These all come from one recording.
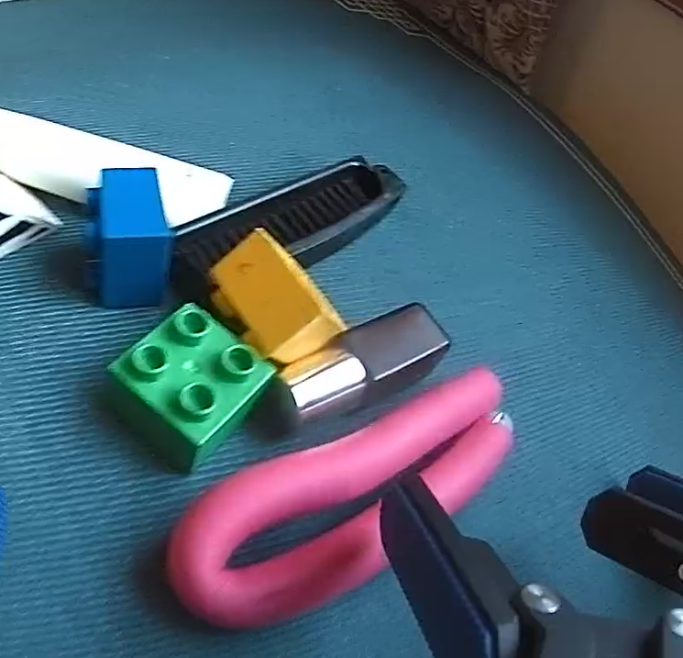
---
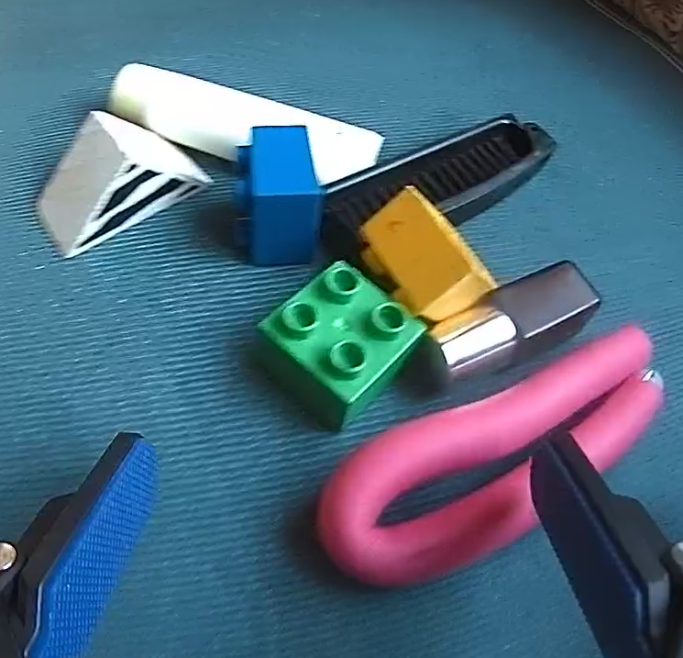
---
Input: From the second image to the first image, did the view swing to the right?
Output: Yes.
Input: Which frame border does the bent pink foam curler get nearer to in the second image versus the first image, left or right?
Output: Right.
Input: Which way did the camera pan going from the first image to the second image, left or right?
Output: Left.
